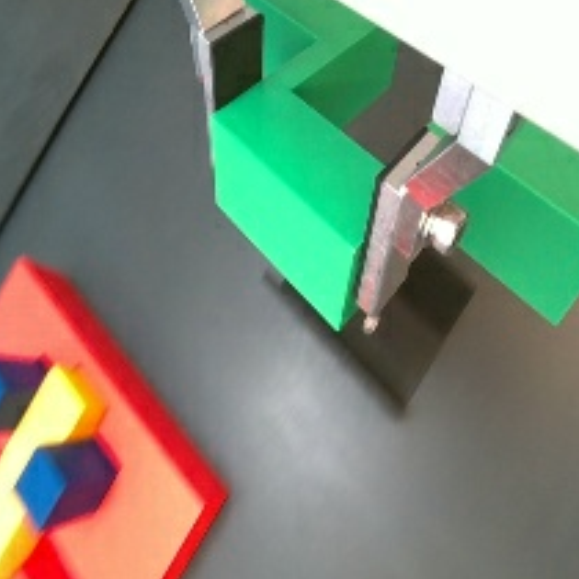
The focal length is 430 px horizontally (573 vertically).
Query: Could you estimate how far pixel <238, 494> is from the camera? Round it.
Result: 35 centimeters
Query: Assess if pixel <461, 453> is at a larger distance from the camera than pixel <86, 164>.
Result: no
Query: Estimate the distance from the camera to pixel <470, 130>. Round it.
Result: 10 centimeters
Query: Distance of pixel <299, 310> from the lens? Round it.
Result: 31 centimeters
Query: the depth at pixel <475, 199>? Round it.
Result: 16 centimeters
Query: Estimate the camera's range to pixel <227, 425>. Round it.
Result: 36 centimeters
